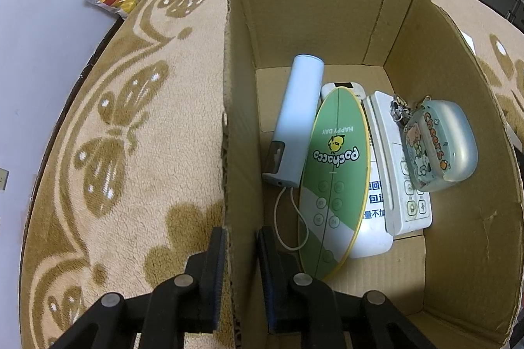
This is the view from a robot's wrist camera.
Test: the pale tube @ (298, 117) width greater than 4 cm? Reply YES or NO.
NO
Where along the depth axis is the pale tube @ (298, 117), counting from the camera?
6.6 in
